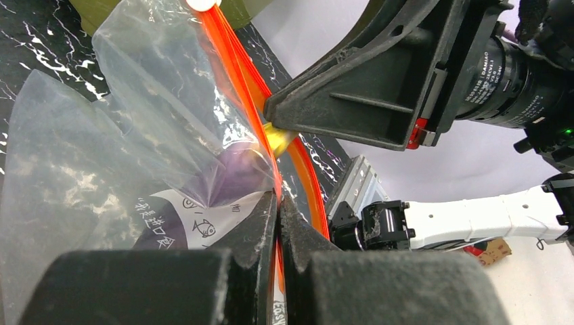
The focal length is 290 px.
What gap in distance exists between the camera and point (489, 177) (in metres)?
0.658

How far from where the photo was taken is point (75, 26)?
0.366m

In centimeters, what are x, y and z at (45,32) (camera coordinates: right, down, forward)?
(-27.6, -15.5, 33.8)

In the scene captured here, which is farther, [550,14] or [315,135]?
[315,135]

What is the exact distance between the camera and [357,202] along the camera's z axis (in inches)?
26.59

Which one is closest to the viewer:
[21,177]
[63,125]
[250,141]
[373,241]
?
[250,141]

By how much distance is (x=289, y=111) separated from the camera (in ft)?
0.531

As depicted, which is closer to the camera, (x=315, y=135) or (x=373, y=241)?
(x=373, y=241)

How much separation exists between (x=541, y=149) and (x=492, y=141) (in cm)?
46.9

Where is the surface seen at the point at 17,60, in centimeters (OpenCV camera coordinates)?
(-28.0, -11.1, 30.7)

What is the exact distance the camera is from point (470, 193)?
2.287 ft

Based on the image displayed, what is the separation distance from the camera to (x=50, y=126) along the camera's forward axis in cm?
29.2

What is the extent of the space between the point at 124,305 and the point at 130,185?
0.956 ft

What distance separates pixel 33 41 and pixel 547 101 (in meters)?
0.489

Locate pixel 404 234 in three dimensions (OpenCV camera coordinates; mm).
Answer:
(187, 106, 444)

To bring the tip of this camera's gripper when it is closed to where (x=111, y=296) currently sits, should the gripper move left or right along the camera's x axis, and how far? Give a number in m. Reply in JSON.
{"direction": "left", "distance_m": 0.016}

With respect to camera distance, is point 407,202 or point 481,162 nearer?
point 407,202

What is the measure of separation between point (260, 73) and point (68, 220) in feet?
1.453

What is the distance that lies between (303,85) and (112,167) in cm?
22.9

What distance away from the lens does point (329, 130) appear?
17.0 centimetres

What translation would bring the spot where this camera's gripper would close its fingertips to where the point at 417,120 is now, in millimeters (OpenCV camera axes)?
(84, -46, 26)

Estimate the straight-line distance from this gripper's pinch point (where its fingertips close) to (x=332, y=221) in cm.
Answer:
45.1

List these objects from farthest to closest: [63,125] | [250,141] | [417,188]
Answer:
[417,188] > [63,125] > [250,141]

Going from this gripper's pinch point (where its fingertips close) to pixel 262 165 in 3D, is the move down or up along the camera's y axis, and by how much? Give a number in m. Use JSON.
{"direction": "up", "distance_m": 0.019}

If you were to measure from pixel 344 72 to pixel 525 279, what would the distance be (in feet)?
9.722

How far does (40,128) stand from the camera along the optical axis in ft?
0.948

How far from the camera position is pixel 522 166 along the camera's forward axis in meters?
0.618
